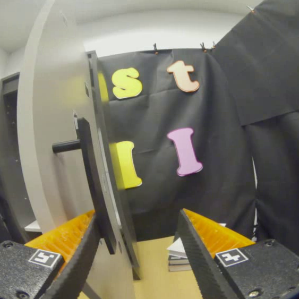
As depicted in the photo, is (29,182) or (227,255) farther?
(29,182)

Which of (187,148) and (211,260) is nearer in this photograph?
(211,260)

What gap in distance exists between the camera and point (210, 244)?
0.08 m

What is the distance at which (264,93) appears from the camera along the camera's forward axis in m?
0.60

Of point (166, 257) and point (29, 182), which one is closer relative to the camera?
point (29, 182)

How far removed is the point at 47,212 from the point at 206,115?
83.1cm

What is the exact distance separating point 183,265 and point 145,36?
140.9cm

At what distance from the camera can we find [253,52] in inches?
22.16

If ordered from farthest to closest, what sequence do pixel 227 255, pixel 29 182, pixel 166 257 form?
pixel 166 257 → pixel 29 182 → pixel 227 255

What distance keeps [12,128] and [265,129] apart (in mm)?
1002

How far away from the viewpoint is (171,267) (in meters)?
0.43

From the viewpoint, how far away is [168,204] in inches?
30.90

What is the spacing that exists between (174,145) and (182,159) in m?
0.09

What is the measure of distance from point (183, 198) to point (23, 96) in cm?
80.3

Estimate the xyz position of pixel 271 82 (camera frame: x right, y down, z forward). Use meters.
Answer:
(0.538, -0.326, 0.539)

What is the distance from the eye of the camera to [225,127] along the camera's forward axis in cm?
79.5

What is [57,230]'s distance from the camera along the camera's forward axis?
0.282 feet

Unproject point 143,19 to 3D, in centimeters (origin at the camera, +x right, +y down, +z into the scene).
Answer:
(-2.3, -117.9, 97.3)

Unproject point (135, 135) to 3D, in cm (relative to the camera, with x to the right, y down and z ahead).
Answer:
(-6.9, -7.9, 84.8)

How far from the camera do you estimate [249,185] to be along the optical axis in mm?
760

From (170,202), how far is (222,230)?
73.0 cm

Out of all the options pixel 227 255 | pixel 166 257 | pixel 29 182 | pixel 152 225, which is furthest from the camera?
pixel 152 225

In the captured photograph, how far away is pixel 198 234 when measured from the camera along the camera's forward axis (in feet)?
0.31
